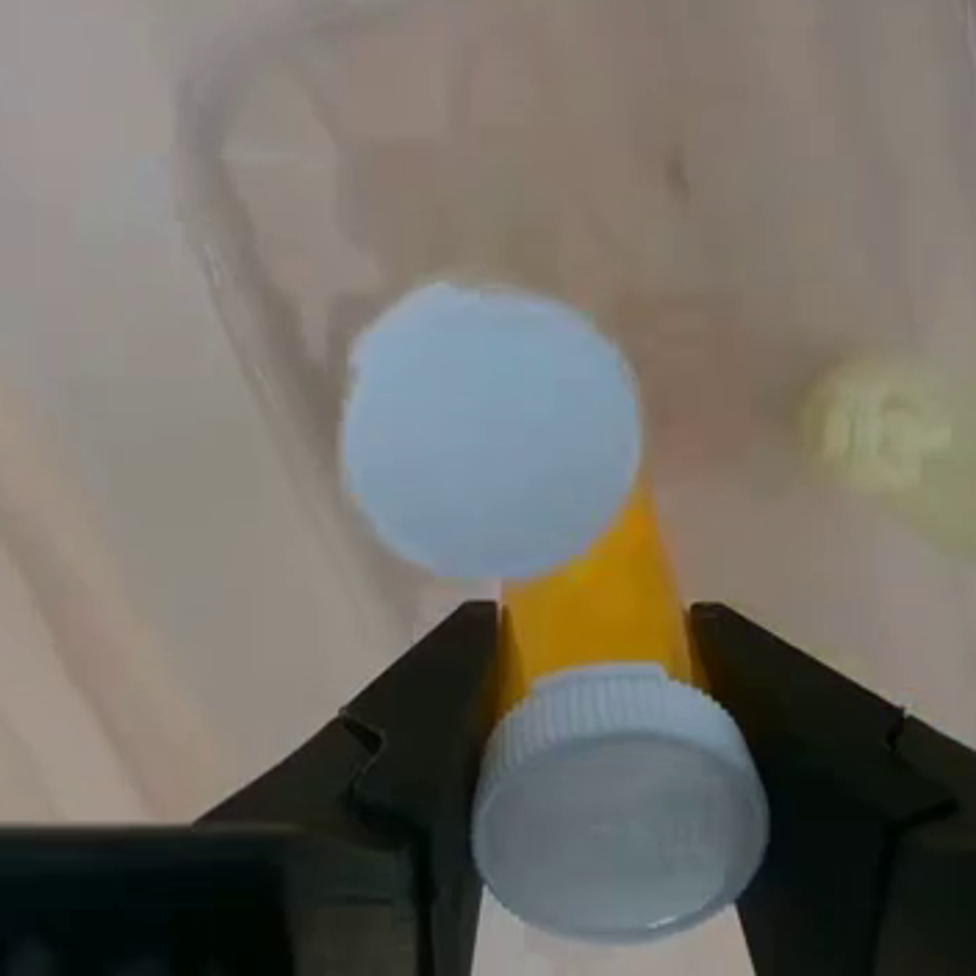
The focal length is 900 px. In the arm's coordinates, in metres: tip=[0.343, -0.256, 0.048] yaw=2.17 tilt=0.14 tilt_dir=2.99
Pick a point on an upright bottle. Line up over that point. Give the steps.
Upright bottle: at (489, 431)
Going straight down, the gripper lands at: (605, 632)
Gap right in the image: about -0.016 m
Gap up in the image: about 0.030 m
Image right, in the arm's axes = (cos(yaw), sin(yaw)) = (cos(2.17), sin(2.17)) = (-0.564, 0.826)
Image up, in the arm's axes = (-sin(yaw), cos(yaw)) = (-0.826, -0.564)
Move = gap right * image right + gap up * image up = -0.016 * (-0.564, 0.826) + 0.030 * (-0.826, -0.564) = (-0.016, -0.030) m
New position = tip + move = (0.343, -0.256) + (-0.016, -0.030) = (0.327, -0.286) m
Length of the move = sqrt((-0.016)^2 + (-0.030)^2) = 0.034 m
Lined up to begin with (within 0.02 m)? 0.034 >= 0.02, so no
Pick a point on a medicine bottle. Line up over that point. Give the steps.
Medicine bottle: at (619, 799)
Going straight down, the gripper lands at: (605, 632)
Gap right in the image: about -0.005 m
Gap up in the image: about 0.000 m
Image right, in the arm's axes = (cos(yaw), sin(yaw)) = (cos(2.17), sin(2.17)) = (-0.564, 0.826)
Image up, in the arm's axes = (-sin(yaw), cos(yaw)) = (-0.826, -0.564)
Move = gap right * image right + gap up * image up = -0.005 * (-0.564, 0.826) + 0.000 * (-0.826, -0.564) = (0.003, -0.004) m
New position = tip + move = (0.343, -0.256) + (0.003, -0.004) = (0.346, -0.260) m
Length of the move = sqrt(0.003^2 + (-0.004)^2) = 0.005 m
Lined up to begin with (within 0.02 m)? 0.005 < 0.02, so yes
